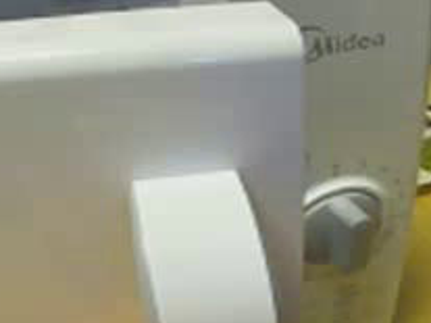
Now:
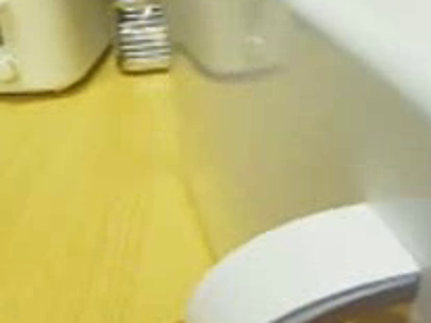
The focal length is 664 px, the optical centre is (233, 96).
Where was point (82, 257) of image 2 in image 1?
out of view
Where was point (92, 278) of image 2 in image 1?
out of view
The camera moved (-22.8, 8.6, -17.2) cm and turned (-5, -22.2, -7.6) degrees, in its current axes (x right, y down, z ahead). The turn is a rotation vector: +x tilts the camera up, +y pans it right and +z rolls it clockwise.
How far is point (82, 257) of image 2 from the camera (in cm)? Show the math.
In image 1: out of view, so can't triangulate
Depth ~ 36.8 cm
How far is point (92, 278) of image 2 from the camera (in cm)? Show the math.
In image 1: out of view, so can't triangulate
Depth ~ 34.9 cm
